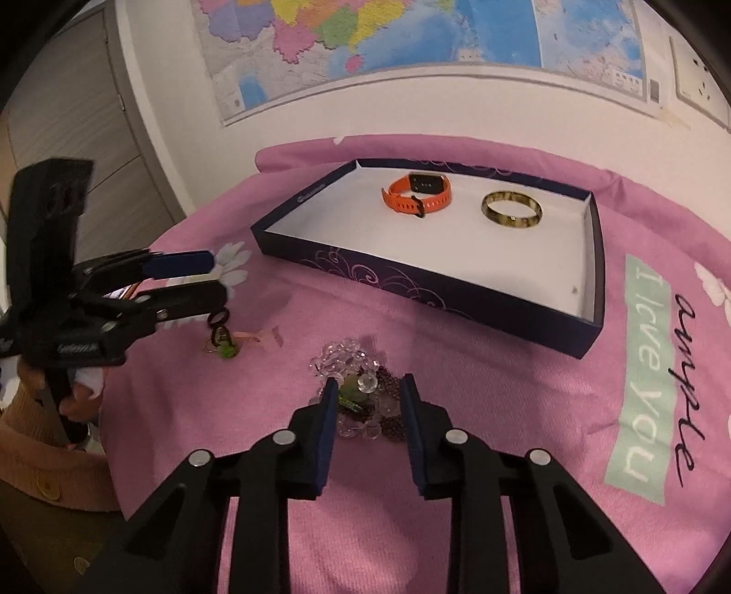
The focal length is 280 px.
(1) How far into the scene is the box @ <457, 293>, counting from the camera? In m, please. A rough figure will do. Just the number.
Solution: 0.16
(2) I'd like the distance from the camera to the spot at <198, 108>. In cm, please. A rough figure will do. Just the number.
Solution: 59
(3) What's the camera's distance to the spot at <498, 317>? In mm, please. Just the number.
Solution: 150
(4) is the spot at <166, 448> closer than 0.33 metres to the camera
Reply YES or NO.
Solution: YES.
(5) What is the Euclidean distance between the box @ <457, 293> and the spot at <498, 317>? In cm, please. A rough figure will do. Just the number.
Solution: 3
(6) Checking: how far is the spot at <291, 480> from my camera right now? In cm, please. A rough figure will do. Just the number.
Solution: 6
